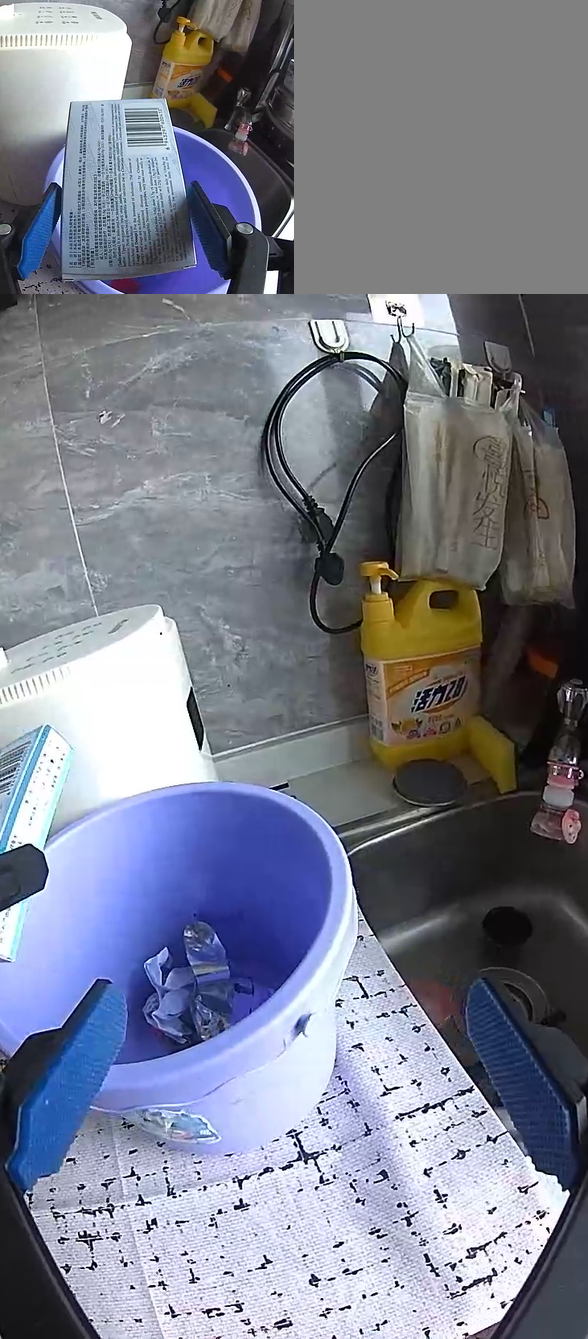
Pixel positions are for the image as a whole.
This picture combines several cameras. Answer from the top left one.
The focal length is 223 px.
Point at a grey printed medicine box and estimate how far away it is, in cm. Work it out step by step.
Pixel: (123, 186)
Opposite edges: (62, 192), (184, 186)
Apparent span = √((184 - 62)² + (192 - 186)²) = 122 px
Actual span ≈ 6.0 cm
Depth = focal length · actual span / apparent span = 223 · 6.0 / 122 = 11.0 cm
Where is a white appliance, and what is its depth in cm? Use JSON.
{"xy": [40, 78], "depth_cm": 18.0}
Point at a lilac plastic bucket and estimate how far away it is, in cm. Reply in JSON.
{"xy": [231, 171], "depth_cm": 21.3}
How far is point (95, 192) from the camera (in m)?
0.101
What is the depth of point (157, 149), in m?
0.113
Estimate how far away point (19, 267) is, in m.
0.057
